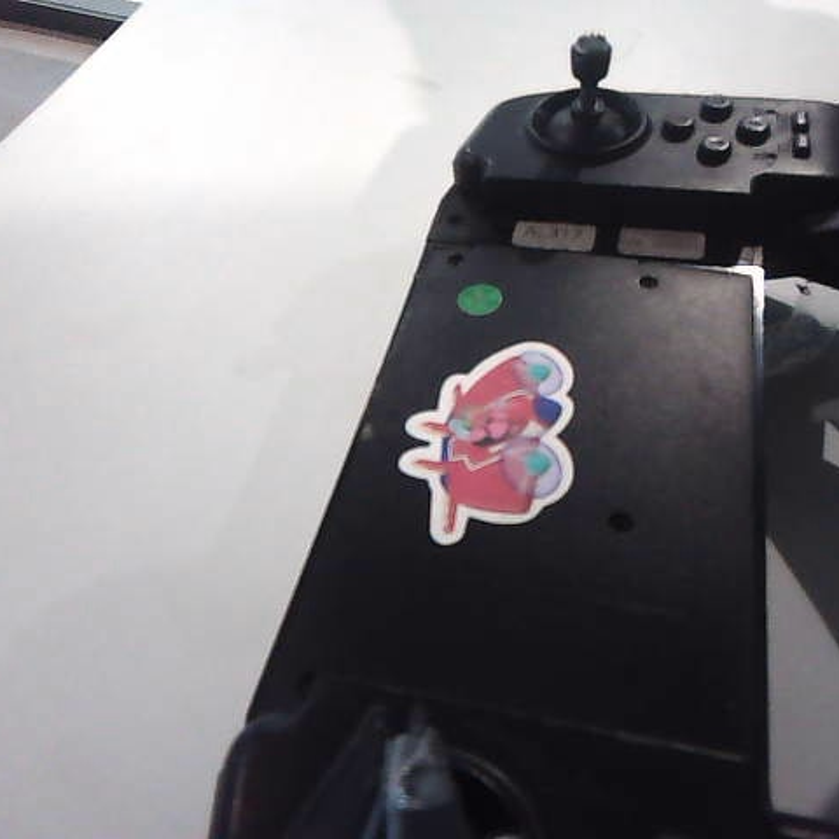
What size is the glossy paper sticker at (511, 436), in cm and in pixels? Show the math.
Physical size ≈ 3.5 cm
Edges: (422, 479), (572, 408)
Apparent size = √((572 − 422)² + (479 − 408)²) = 166 px
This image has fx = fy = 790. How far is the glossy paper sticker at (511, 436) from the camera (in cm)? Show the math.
Distance from the camera = focal length × physical size / apparent size = 790 × 3.5 / 166 = 16.7 cm
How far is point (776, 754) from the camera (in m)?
0.155
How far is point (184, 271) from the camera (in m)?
0.220
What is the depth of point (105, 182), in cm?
24.0
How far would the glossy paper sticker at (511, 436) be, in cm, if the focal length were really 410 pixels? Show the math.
Distance from the camera = focal length × physical size / apparent size = 410 × 3.5 / 166 = 8.6 cm
